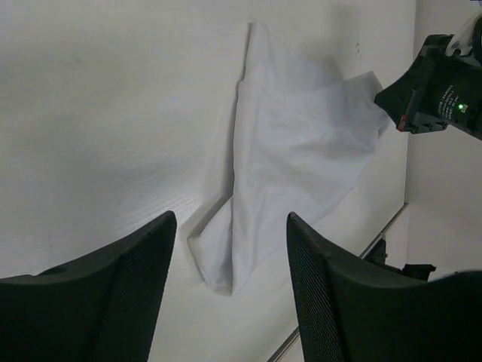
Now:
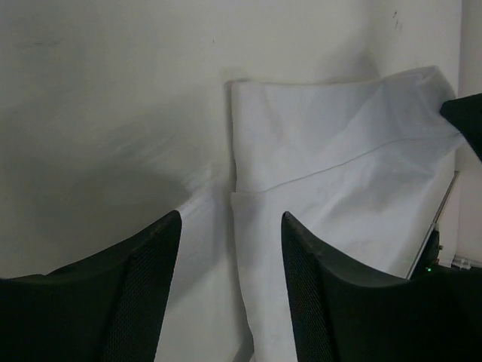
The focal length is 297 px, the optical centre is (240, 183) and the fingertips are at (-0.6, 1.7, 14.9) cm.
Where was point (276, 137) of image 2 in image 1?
[270, 61]
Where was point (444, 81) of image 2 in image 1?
[379, 83]
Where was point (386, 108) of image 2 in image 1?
[344, 98]
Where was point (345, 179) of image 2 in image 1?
[310, 130]
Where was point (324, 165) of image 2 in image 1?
[296, 105]
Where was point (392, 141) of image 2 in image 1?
[346, 124]
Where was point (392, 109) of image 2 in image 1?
[348, 99]
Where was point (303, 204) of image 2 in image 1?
[279, 120]
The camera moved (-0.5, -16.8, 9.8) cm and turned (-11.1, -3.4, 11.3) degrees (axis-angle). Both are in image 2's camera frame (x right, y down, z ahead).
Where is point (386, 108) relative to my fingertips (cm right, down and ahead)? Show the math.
Match in image 1: (344, 98)
Lens distortion: small
Corrected for the turn = (344, 98) rotated by (11.1, 3.4, -11.3) degrees = (347, 5)
Disparity in y = 5 - 108 = -103 px
Pixels from centre = 5 - 183 = -178 px
Depth = (focal length × move down - pixels from centre × move ahead) / disparity = (297 × (-16.8) - (-178) × 9.8) / (-103) = (-4989.6 - (-1744.4)) / (-103) = -3245.2 / (-103) = 31.5 cm
Right of the camera ≈ 15.7 cm
Down from the camera ≈ -8.0 cm
From the fingertips = (right, down, depth) - fingertips = (15.7, -8.0, 31.5) - (-0.6, 1.7, 14.9) = (16.3, -9.7, 16.6) cm
Is that point where the fingertips would close? no
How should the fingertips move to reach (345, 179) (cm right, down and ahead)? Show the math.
Match in image 1: (310, 130)
Lens distortion: small
Corrected for the turn = (310, 130) rotated by (11.1, 3.4, -11.3) degrees = (315, 51)
Disparity in y = 51 - 179 = -128 px
Pixels from centre = 51 - 183 = -132 px
Depth = (focal length × move down - pixels from centre × move ahead) / disparity = (297 × (-16.8) - (-132) × 9.8) / (-128) = (-4989.6 - (-1293.6)) / (-128) = -3696 / (-128) = 28.9 cm
Right of the camera = (x - centre x) × depth / focal length = (345 - 240) × 28.9 / 297 = 10.2 cm
Down from the camera = (y - centre y) × depth / focal length = (179 - 183) × 28.9 / 297 = -0.4 cm
From the fingertips = (right, down, depth) - fingertips = (10.2, -0.4, 28.9) - (-0.6, 1.7, 14.9) = (10.8, -2.1, 14.0) cm
Is that point where the fingertips would close? no
